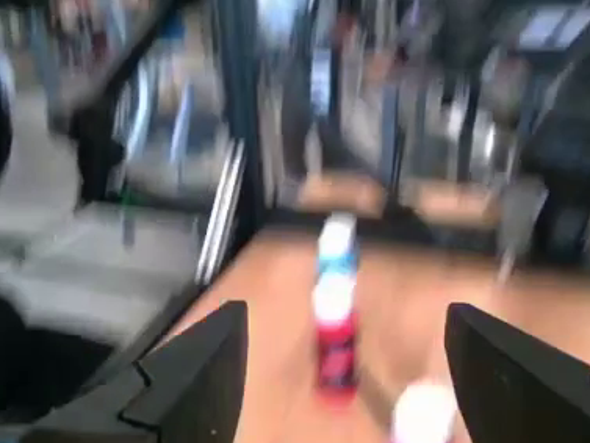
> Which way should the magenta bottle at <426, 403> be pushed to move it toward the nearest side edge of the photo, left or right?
right
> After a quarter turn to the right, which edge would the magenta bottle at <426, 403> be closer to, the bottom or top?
bottom
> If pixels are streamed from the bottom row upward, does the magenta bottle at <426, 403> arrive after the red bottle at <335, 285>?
no
